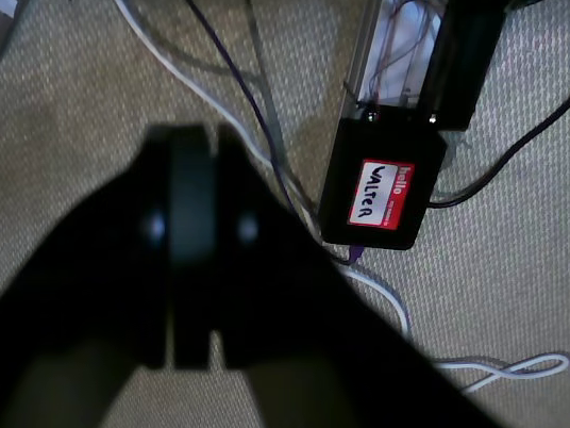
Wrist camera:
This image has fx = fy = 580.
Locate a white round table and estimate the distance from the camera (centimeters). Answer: I'd need a view that shows the white round table, and this one doesn't.
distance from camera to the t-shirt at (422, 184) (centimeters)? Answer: I can't see the t-shirt here.
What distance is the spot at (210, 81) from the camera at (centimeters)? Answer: In camera coordinates, the spot at (210, 81) has a depth of 48 centimetres.
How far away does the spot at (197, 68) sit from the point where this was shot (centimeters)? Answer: From where the picture was taken, the spot at (197, 68) is about 47 centimetres away.
